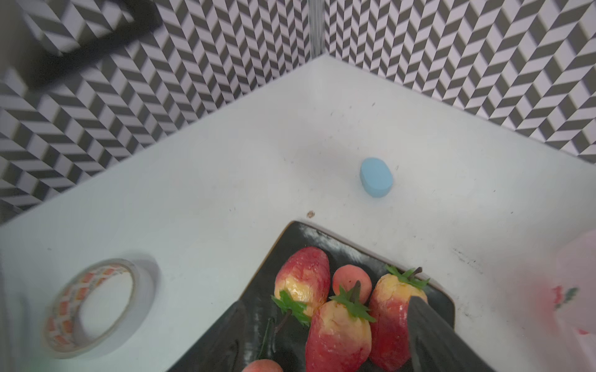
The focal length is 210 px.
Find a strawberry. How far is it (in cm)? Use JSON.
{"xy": [338, 343], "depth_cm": 16.4}
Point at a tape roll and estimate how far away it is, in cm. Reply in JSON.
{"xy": [67, 344], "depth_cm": 21.2}
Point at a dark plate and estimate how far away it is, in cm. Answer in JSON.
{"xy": [299, 236], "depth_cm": 27.1}
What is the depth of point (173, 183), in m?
0.340
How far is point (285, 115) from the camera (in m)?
0.433
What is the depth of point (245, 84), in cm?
53.6
